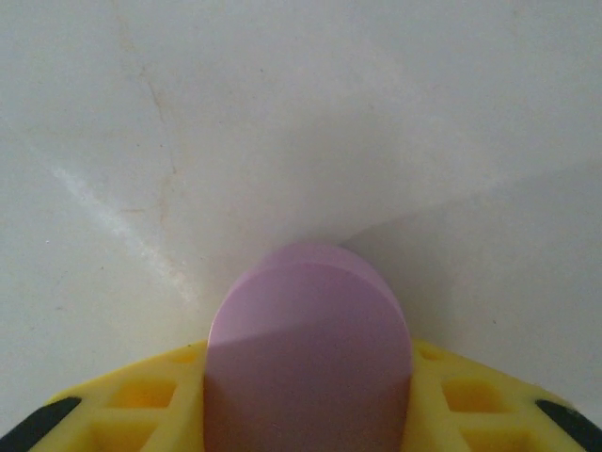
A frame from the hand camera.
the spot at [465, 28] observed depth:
0.081 m
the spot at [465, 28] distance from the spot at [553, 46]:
0.020 m
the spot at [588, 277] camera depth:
0.088 m
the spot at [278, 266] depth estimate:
0.071 m
